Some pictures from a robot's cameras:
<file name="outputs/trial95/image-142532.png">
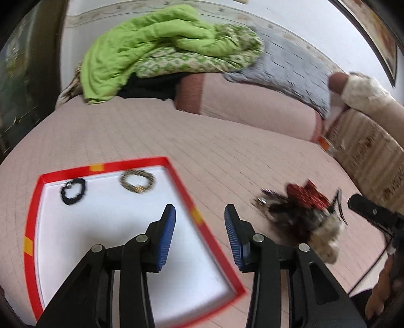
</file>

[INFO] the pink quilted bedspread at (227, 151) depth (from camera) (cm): 40.3
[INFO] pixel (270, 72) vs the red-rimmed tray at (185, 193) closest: red-rimmed tray at (185, 193)
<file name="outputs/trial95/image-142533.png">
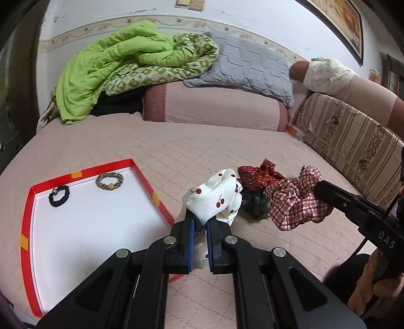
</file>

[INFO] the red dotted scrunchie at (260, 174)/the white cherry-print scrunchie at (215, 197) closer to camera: white cherry-print scrunchie
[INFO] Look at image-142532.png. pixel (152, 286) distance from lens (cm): 13.7
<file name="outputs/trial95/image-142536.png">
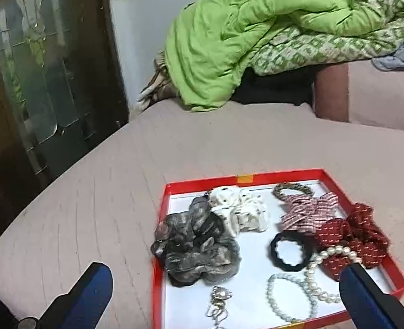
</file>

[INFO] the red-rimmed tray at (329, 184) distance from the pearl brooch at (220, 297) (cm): 25.6
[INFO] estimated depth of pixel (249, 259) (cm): 30.6
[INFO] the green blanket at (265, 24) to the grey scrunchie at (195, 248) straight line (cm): 73.8
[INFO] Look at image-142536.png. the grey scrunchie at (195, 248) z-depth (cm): 28.4
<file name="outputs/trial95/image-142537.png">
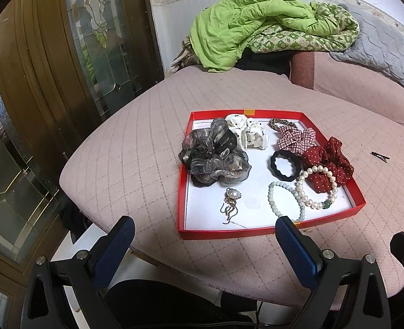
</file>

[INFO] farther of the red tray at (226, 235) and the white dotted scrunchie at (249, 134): white dotted scrunchie
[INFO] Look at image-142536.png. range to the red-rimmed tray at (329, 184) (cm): 40.3
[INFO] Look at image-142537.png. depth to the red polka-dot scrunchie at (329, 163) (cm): 20.9
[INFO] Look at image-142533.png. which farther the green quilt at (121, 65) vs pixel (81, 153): green quilt at (121, 65)
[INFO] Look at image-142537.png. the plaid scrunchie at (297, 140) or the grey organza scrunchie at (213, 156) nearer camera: grey organza scrunchie
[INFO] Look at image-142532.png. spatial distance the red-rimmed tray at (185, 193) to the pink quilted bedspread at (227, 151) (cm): 21.2
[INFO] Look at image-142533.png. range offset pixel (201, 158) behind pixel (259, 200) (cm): 17.4
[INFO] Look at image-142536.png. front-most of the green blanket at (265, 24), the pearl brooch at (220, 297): pearl brooch
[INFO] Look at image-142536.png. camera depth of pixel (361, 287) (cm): 8.0
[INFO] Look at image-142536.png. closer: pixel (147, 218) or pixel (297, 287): pixel (297, 287)
